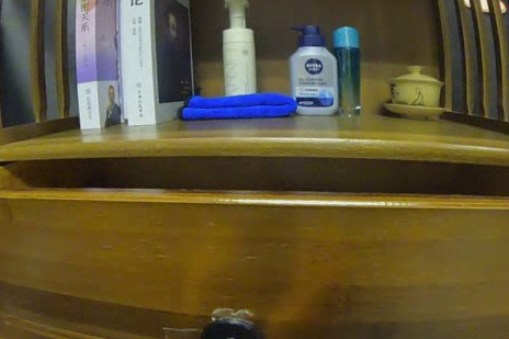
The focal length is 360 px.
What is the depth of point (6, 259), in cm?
16.7
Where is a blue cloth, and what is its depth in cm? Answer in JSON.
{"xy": [246, 100], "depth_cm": 40.1}
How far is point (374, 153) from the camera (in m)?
0.217
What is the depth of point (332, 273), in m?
0.133
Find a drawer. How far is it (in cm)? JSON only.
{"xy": [437, 281], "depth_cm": 12.6}
